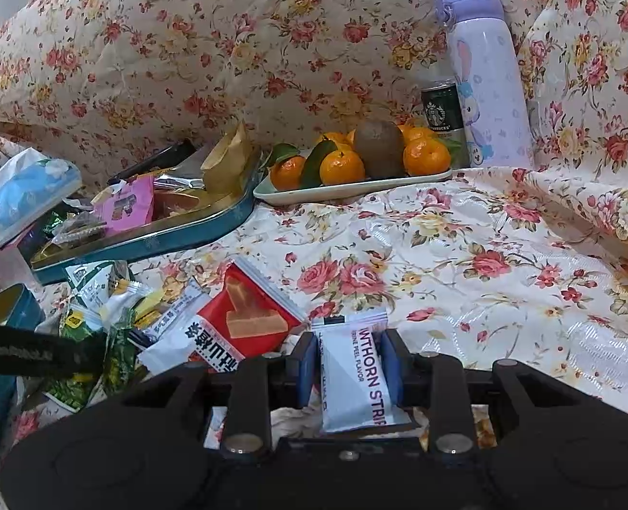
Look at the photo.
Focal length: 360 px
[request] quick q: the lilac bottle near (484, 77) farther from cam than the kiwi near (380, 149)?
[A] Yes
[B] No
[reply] B
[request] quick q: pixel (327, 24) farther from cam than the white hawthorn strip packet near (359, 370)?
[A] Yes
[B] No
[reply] A
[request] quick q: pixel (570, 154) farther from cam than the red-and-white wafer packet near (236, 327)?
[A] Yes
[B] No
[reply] A
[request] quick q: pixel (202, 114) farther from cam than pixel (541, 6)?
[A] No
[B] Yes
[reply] B
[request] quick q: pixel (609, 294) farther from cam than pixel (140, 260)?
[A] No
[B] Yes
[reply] A
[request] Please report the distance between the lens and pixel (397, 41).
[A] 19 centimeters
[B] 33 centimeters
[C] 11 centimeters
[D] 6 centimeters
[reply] B
